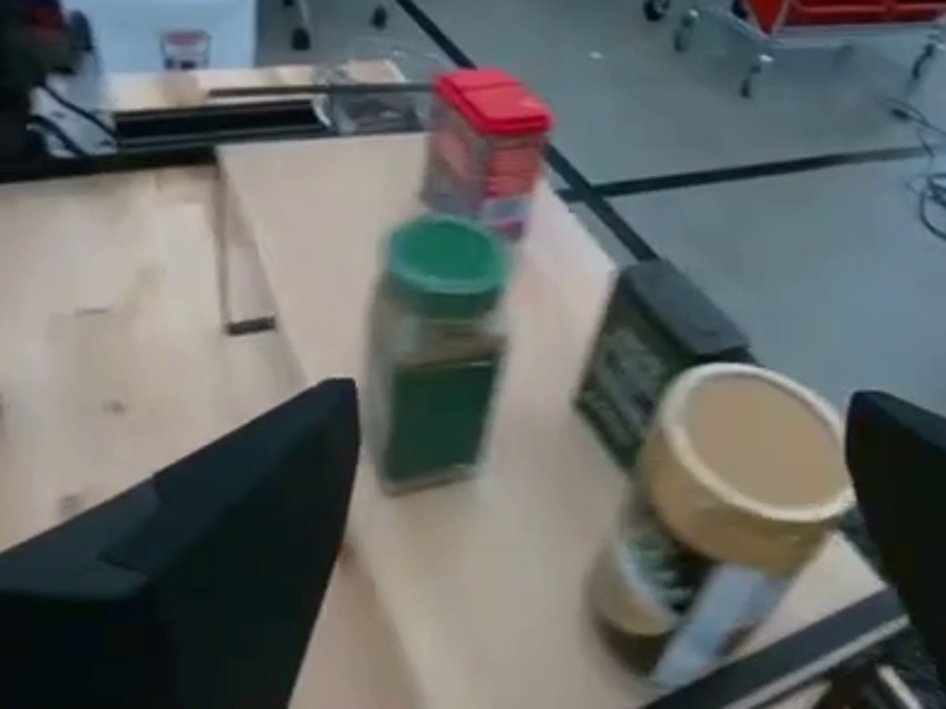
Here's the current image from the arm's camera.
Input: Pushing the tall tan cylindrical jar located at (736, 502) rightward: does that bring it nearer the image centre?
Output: no
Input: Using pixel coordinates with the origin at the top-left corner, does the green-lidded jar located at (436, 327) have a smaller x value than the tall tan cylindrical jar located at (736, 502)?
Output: yes
